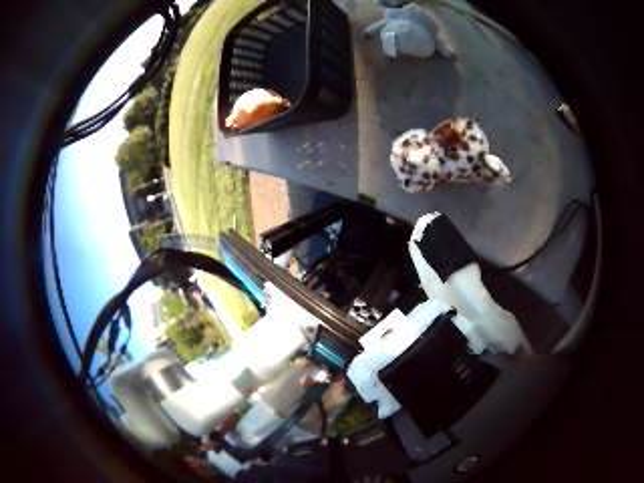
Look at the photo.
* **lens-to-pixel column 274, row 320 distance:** 27 centimeters
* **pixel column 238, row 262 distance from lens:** 35 centimeters
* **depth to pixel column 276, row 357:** 22 centimeters
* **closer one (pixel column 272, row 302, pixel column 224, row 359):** pixel column 224, row 359
